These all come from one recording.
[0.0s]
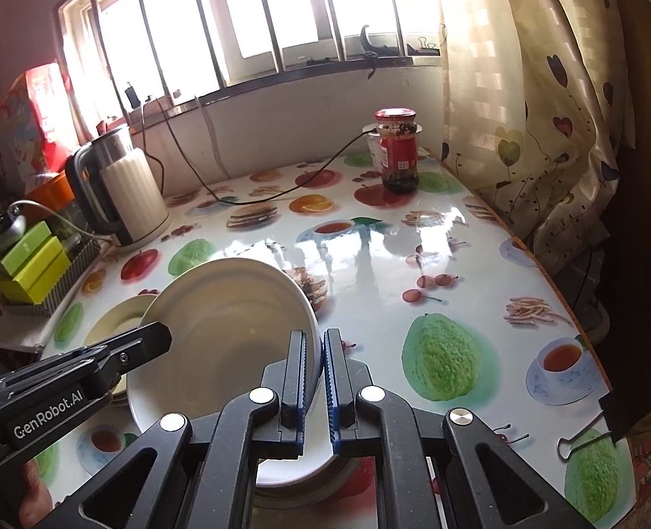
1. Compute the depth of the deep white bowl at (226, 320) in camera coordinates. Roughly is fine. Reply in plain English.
Somewhere near 16 centimetres.
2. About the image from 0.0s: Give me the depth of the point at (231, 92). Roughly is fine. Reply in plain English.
Its depth is about 54 centimetres.
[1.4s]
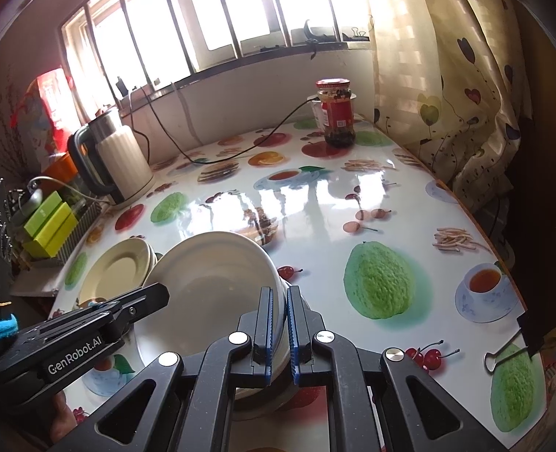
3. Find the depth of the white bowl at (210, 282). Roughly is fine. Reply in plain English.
Close to 16 centimetres.
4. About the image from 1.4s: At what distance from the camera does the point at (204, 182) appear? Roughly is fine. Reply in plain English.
Somewhere near 44 centimetres.
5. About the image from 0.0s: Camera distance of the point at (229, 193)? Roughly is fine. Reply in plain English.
60 centimetres, roughly.
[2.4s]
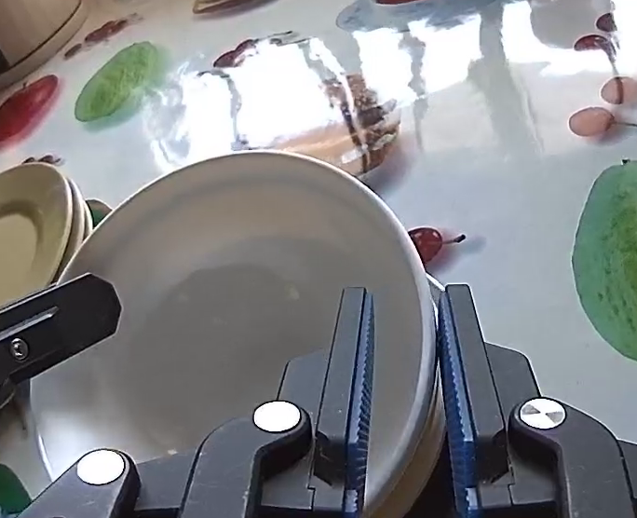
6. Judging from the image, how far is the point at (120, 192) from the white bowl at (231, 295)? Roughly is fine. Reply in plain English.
18 centimetres
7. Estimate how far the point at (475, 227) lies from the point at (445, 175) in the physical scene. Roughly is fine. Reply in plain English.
Best guess: 3 centimetres.
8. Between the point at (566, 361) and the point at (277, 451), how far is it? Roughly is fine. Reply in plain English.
That's roughly 14 centimetres.
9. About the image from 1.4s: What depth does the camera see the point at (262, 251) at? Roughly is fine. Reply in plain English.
It's roughly 13 centimetres from the lens.
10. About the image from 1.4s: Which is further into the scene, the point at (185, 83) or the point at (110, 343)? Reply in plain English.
The point at (185, 83) is the farther one.
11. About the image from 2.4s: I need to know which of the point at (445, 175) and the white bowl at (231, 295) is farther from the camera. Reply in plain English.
I think the point at (445, 175).
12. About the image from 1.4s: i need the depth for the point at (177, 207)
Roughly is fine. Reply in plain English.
Around 39 centimetres.
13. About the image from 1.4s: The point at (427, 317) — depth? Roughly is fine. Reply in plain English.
It's roughly 16 centimetres from the lens.
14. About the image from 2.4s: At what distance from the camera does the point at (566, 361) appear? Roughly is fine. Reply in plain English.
18 centimetres, roughly.
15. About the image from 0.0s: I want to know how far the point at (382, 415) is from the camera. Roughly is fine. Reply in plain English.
7 centimetres from the camera.
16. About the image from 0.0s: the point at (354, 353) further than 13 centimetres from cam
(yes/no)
yes
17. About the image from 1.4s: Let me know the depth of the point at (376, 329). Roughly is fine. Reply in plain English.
The camera is 17 centimetres from the point at (376, 329).
